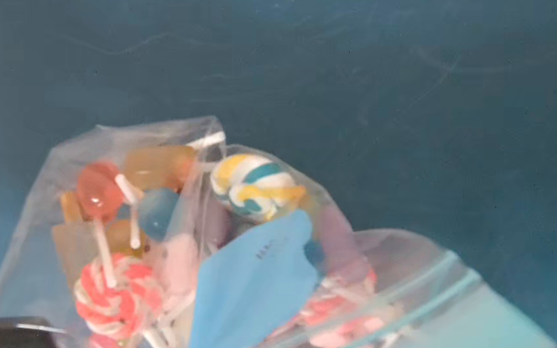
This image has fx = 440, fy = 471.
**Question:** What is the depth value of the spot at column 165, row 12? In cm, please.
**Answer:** I'd say 17.1 centimetres.

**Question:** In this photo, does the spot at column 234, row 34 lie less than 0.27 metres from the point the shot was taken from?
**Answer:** yes

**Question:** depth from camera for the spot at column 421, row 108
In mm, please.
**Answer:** The camera is 142 millimetres from the spot at column 421, row 108.

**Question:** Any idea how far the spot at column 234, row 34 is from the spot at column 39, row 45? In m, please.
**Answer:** Close to 0.100 metres.

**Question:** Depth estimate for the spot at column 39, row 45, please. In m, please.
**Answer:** About 0.194 metres.

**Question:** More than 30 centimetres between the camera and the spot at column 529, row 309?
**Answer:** no

